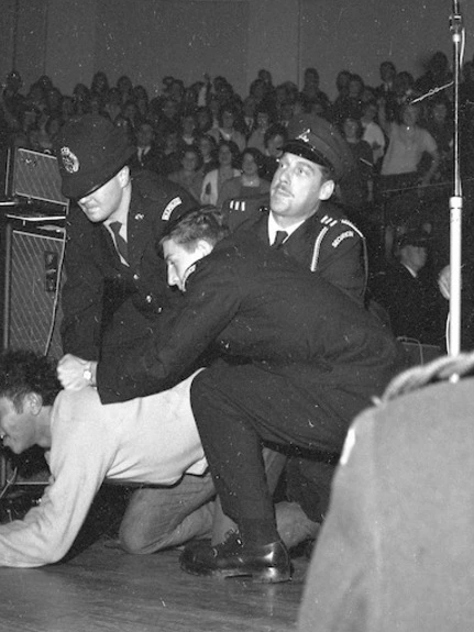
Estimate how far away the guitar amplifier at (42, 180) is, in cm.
383.7
